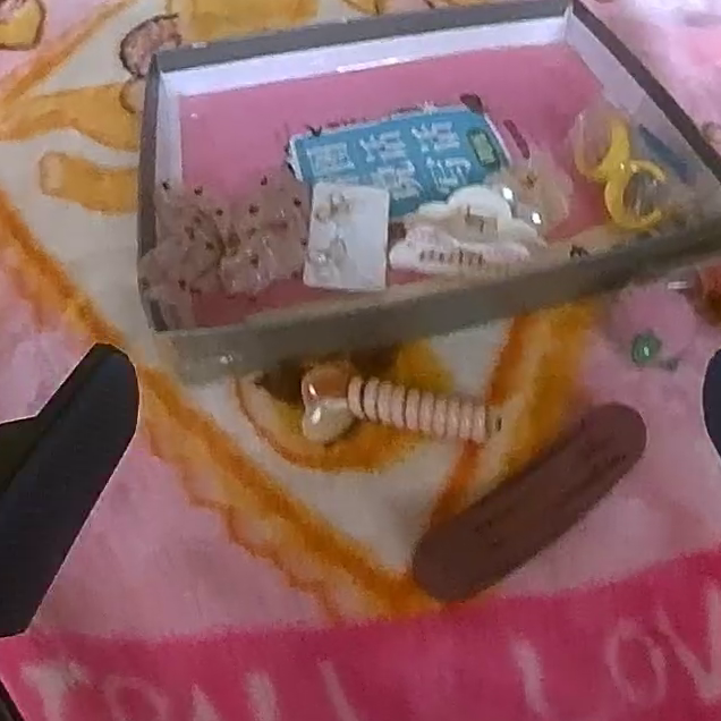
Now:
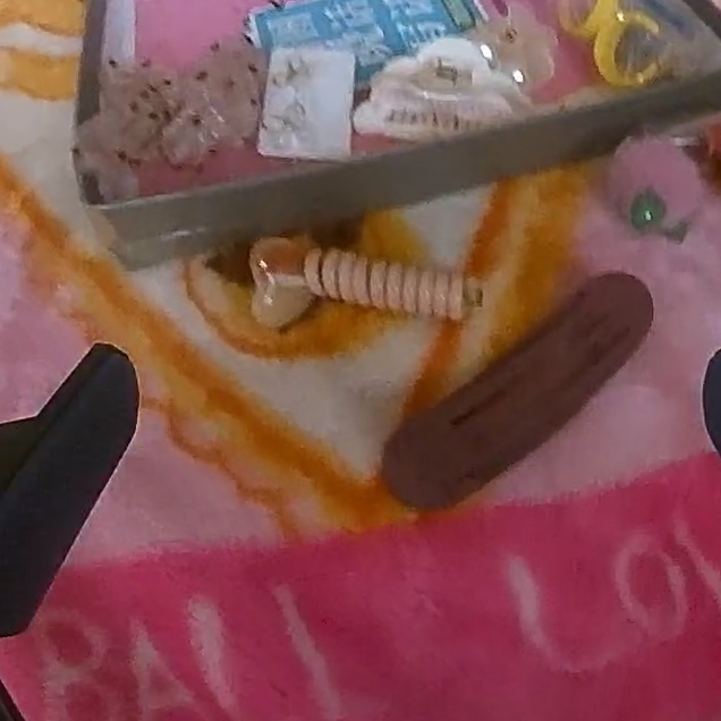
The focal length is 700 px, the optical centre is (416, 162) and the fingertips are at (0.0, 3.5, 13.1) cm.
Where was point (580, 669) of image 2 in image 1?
out of view
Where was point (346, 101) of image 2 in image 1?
[382, 238]
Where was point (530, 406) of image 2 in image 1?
[538, 515]
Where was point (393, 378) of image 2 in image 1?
[423, 490]
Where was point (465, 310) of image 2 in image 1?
[486, 433]
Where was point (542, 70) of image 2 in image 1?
[557, 211]
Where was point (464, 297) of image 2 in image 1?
[485, 423]
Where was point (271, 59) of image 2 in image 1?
[313, 193]
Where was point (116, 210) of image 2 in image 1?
[180, 337]
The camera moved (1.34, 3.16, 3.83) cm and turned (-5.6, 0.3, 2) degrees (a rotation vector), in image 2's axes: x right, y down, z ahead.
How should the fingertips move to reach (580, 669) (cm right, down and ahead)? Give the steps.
Same point in image 1: out of view, so can't triangulate
Depth by eye: about 16.9 cm
Right of the camera: about 5.0 cm
Down from the camera: about 15.6 cm
Offset = (right, down, depth) - fingertips = (5.0, 15.6, 16.9) - (0.0, 3.5, 13.1) = (5.0, 12.1, 3.8) cm
Between the fingers? no
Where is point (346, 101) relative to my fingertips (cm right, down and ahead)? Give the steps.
Same point in image 1: (382, 238)
Lens distortion: small
Corrected for the turn = (382, 238) rotated by (5.6, -0.3, -2) degrees = (380, 171)
Parallax in y = 171 - 101 = 70 px
Pixels from centre = 171 - 162 = 9 px
Depth = (focal length * move down - pixels from centre * move ahead) / parallax = (700 * 3.16 - 9 * 3.83) / 70 = (2212 - 34.47) / 70 = 2177.53 / 70 = 31.1 cm
Right of the camera = (x - centre x) * depth / focal length = (346 - 416) * 31.1 / 700 = -3.1 cm
Down from the camera = (y - centre y) * depth / focal length = (101 - 162) * 31.1 / 700 = -2.7 cm
Offset = (right, down, depth) - fingertips = (-3.1, -2.7, 31.1) - (0.0, 3.5, 13.1) = (-3.1, -6.2, 18.0) cm
Between the fingers? no
